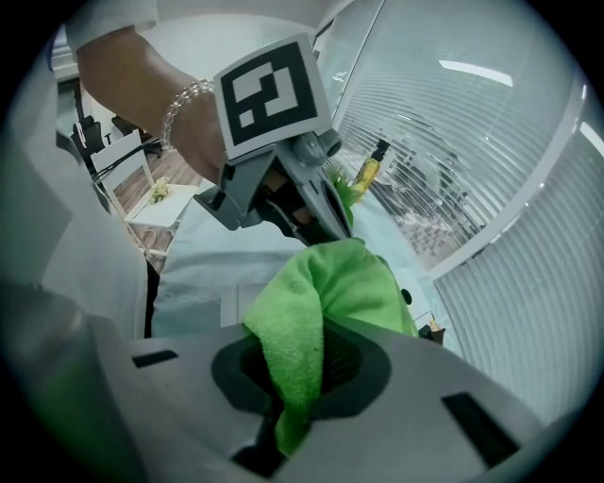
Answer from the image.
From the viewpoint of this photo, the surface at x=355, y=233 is 34.4 centimeters away.
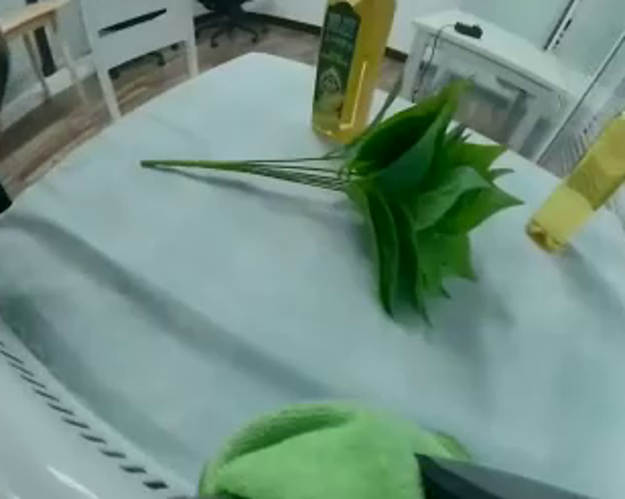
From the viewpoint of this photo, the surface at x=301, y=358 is 17.4 centimeters away.
